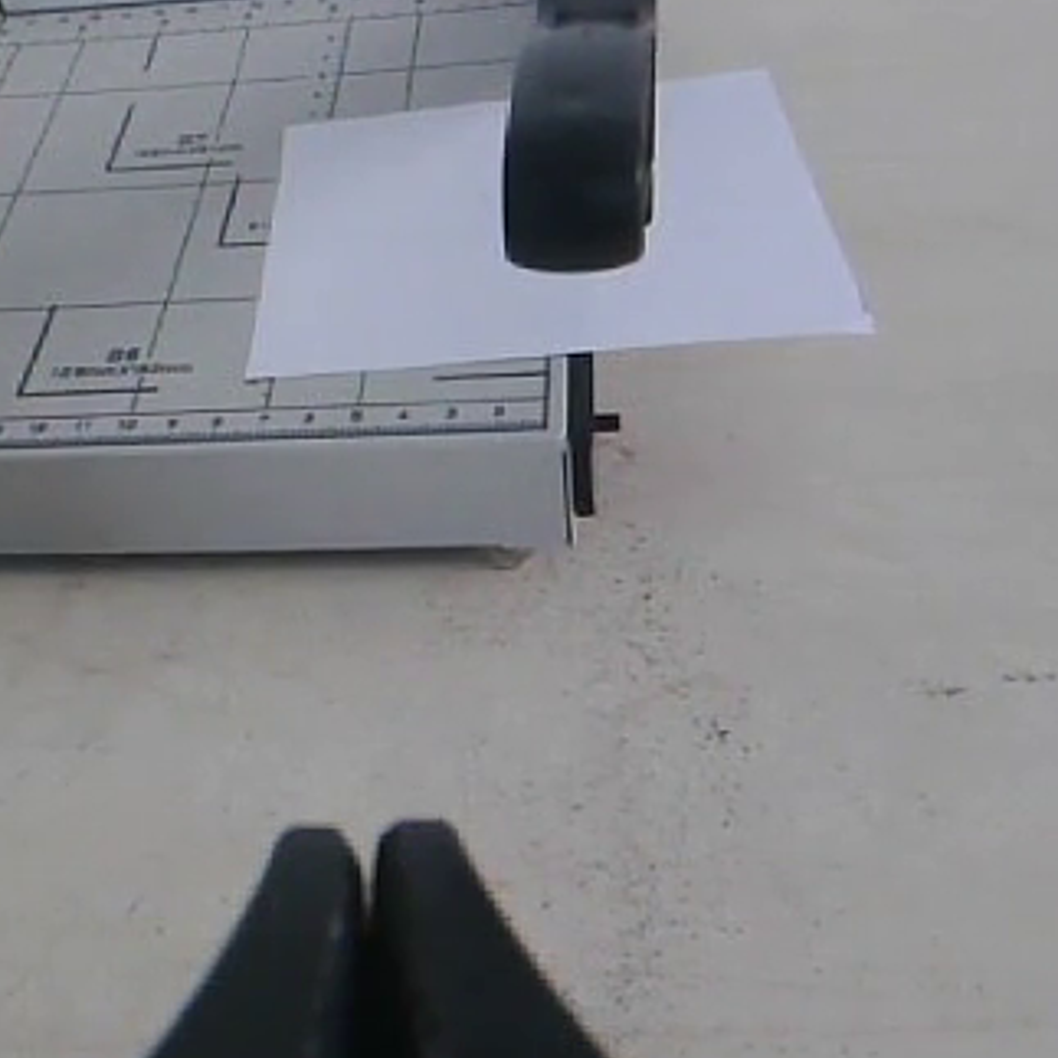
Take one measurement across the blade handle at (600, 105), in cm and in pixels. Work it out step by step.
Actual size ≈ 1.8 cm
Edges: (508, 103), (652, 107)
Size in pixels = √((652 − 508)² + (107 − 103)²) = 144 px
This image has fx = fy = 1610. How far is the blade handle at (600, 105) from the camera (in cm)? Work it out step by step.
Depth = focal length × actual size ÷ size in pixels = 1610 × 1.8 ÷ 144 = 20.1 cm
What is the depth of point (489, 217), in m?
0.383
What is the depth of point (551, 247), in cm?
19.7
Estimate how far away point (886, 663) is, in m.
0.321
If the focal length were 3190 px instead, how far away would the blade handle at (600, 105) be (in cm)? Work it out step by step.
Depth = focal length × actual size ÷ size in pixels = 3190 × 1.8 ÷ 144 = 39.9 cm
